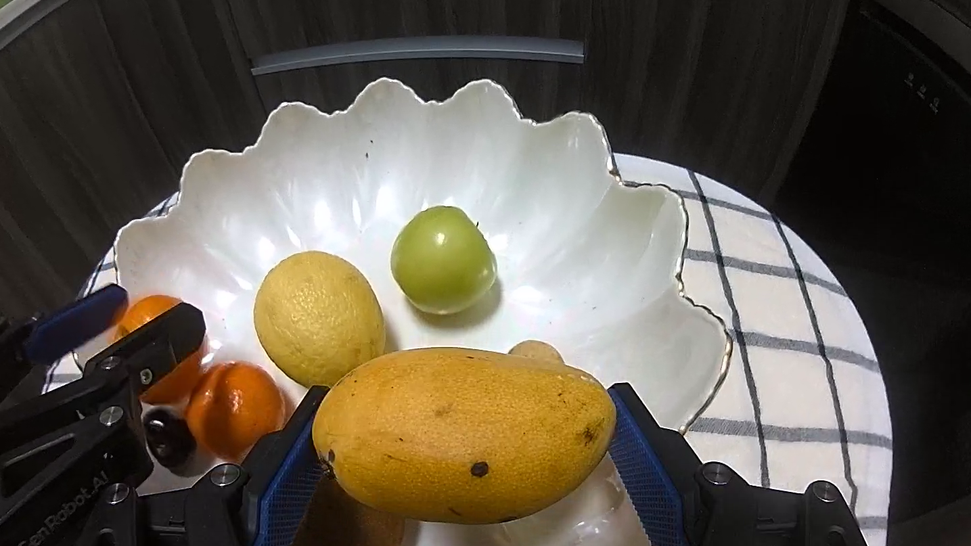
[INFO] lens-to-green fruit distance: 0.17 meters
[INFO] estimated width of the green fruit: 0.04 meters
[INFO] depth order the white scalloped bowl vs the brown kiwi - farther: the white scalloped bowl
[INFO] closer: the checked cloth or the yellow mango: the yellow mango
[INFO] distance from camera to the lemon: 0.15 meters
